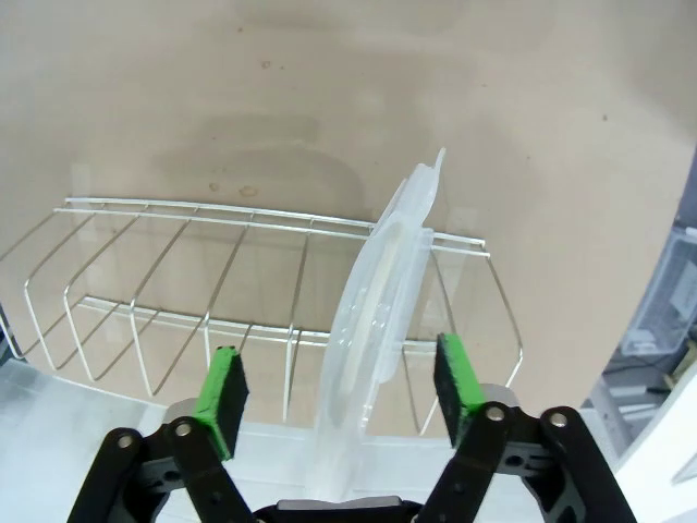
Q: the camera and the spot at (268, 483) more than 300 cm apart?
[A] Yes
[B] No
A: [B] No
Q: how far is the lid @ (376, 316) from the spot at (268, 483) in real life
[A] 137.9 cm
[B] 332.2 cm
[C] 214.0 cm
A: [A] 137.9 cm
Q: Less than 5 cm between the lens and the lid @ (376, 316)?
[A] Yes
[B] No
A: [B] No
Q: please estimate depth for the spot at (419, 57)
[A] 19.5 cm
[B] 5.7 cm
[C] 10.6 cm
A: [A] 19.5 cm
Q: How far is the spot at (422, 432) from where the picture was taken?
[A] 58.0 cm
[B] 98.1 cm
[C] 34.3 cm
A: [C] 34.3 cm
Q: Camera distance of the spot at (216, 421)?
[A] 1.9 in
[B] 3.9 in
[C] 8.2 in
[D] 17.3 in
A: [B] 3.9 in
